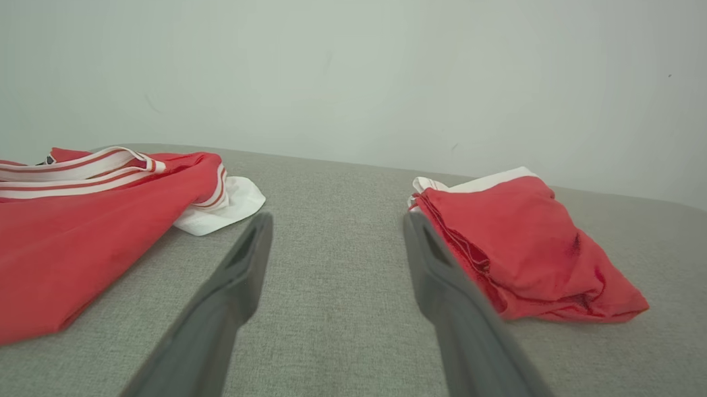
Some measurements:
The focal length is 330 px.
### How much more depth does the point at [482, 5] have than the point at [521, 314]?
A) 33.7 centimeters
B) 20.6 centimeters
A

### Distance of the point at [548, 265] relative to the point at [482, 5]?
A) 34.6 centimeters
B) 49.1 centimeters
B

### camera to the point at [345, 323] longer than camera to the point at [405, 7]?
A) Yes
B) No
B

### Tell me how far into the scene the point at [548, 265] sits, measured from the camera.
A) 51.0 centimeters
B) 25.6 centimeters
B

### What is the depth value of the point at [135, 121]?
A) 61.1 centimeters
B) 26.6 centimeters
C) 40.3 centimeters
A

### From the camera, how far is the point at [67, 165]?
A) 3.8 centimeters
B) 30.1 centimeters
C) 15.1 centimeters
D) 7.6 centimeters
B

